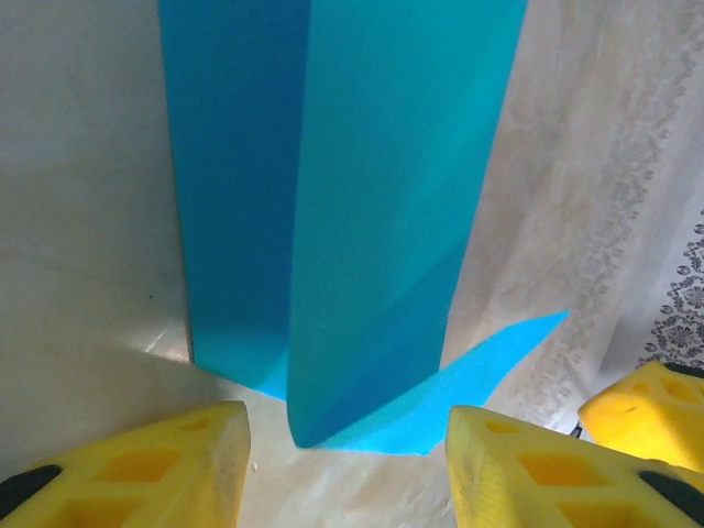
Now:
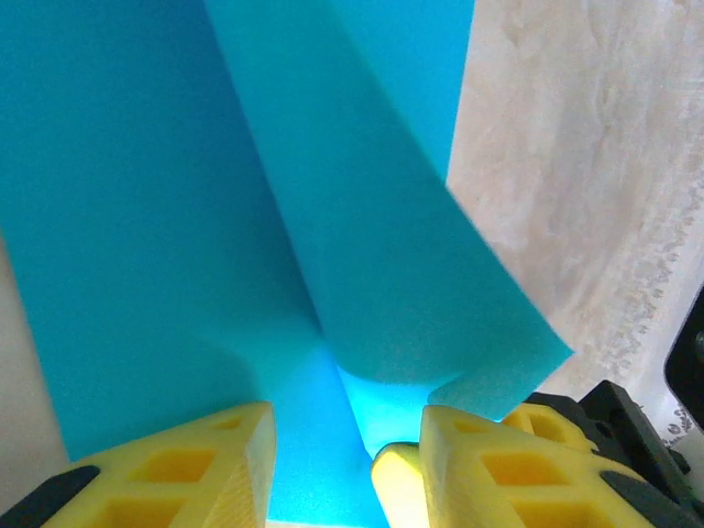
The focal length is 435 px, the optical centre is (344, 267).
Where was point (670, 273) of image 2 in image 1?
[661, 152]
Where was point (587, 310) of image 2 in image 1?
[570, 207]
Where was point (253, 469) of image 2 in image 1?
on the gripper
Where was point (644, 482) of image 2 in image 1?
on the gripper
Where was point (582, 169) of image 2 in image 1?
[549, 37]
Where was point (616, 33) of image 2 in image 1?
out of view
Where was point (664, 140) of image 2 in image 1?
out of view
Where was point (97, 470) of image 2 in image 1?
on the gripper
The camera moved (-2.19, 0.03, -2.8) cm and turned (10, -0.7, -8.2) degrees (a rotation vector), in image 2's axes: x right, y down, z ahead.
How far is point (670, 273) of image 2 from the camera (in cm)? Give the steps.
Same point in image 1: (661, 152)
Lens distortion: small
Without the rotation = (661, 152) rotated by (-10, 0.7, 8.2) degrees = (670, 275)
Shift in y = 275 - 273 = 2 px, too small to triangulate
Depth: about 43.7 cm
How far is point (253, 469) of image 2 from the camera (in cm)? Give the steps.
Same point in image 1: it moves with the camera, so can't triangulate
Depth: about 7.6 cm
